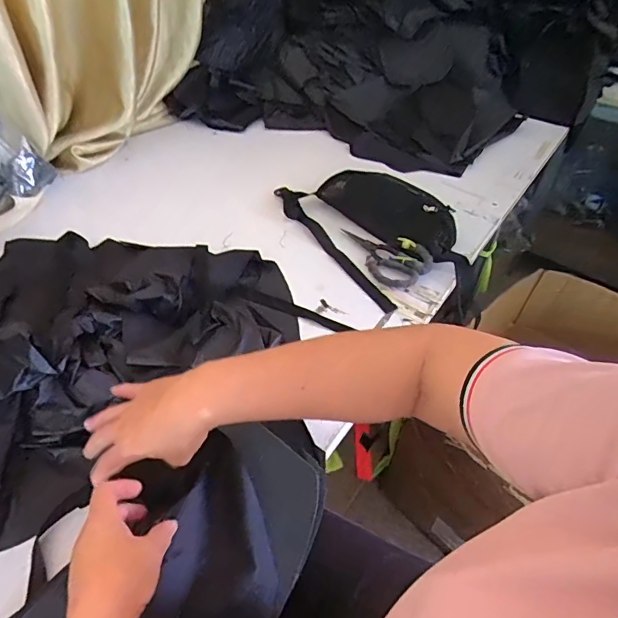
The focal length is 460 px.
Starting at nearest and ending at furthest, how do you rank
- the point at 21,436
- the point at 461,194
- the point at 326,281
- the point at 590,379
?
the point at 590,379, the point at 21,436, the point at 326,281, the point at 461,194

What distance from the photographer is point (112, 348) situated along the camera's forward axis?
595 millimetres

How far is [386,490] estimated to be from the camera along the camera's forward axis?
117.0 centimetres

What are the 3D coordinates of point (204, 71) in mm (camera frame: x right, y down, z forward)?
(-260, -593, 1143)

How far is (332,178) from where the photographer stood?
90.5cm

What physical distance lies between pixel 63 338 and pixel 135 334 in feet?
0.28

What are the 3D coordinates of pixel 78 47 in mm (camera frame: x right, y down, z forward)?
(-450, -510, 894)

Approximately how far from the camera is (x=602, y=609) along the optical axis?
20.0 centimetres

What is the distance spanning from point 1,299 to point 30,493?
32.0 centimetres

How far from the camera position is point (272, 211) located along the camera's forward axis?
2.934 feet

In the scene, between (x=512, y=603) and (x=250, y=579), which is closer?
(x=512, y=603)

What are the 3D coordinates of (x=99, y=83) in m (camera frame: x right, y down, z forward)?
(-0.420, -0.450, 0.916)

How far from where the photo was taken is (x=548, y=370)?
0.30 metres

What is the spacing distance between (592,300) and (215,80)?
1.07 m

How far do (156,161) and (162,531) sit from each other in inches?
34.54

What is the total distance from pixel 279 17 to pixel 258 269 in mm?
804

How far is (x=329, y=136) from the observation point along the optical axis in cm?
109.1

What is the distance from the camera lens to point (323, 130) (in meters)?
1.10

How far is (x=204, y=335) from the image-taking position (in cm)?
64.7

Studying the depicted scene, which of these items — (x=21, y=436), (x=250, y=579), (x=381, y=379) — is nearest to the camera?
(x=381, y=379)

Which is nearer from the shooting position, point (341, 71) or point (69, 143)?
point (69, 143)

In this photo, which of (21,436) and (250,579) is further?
(21,436)

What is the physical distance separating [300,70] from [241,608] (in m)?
1.14
